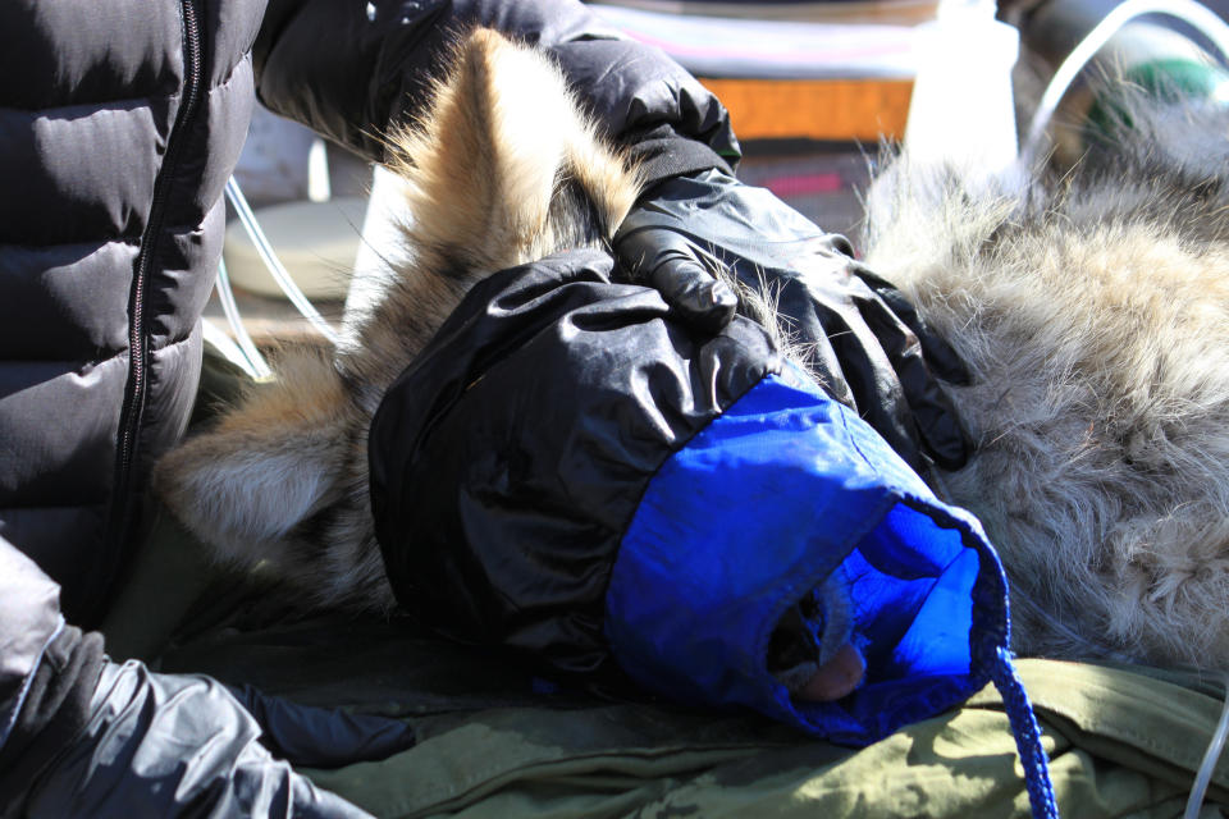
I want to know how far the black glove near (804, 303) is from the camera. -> 714 millimetres
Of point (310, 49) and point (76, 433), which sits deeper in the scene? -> Point (310, 49)
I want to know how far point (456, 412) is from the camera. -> 647 millimetres
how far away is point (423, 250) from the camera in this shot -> 720 millimetres
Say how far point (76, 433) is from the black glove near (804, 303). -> 313 millimetres
